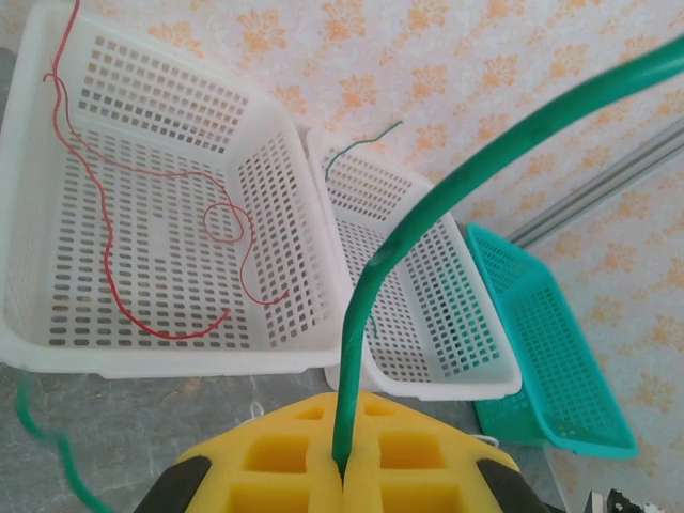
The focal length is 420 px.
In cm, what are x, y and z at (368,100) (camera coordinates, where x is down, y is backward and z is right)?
(-20.9, -56.1, 4.2)

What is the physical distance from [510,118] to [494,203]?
192 mm

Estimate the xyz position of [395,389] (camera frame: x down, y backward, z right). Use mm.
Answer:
(115, -365, 51)

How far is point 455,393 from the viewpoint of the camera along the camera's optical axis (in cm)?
41.2

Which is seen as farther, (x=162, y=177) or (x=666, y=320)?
(x=666, y=320)

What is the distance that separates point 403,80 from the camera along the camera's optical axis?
54.5cm

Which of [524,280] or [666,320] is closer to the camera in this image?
[666,320]

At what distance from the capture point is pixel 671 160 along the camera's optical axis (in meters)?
0.69

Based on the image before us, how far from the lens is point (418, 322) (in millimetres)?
609

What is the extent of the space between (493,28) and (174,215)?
435 mm

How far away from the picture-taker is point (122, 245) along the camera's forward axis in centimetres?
39.0

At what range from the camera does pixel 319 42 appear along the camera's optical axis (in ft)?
1.60

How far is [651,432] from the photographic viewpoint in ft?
2.03

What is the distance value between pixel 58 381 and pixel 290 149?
1.044 ft

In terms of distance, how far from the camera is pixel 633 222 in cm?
71.1

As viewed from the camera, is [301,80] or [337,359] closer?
[337,359]

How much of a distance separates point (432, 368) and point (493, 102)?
38.2 centimetres
